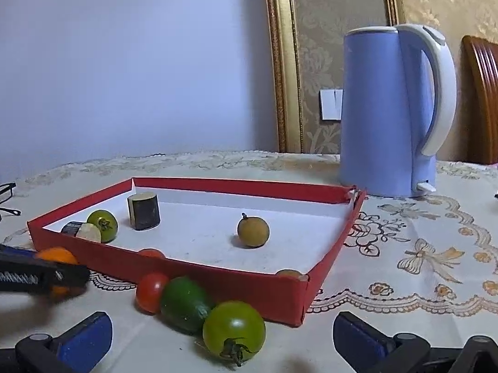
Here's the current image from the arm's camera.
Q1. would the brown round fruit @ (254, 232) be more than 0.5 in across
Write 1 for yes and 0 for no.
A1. 1

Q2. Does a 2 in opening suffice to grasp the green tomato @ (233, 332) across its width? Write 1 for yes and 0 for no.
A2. 1

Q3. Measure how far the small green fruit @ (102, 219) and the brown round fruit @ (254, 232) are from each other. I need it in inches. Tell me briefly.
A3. Around 6.0 in.

